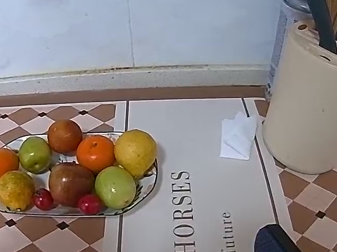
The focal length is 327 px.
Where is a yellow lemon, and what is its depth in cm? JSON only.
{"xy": [135, 153], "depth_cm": 44.8}
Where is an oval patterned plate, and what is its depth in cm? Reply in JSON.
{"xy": [150, 184], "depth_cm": 45.6}
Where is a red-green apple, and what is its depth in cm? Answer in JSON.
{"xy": [71, 182], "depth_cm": 42.9}
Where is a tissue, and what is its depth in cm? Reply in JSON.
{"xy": [238, 134], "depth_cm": 50.8}
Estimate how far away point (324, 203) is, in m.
0.42
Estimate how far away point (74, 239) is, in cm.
43.4
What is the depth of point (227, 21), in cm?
54.2
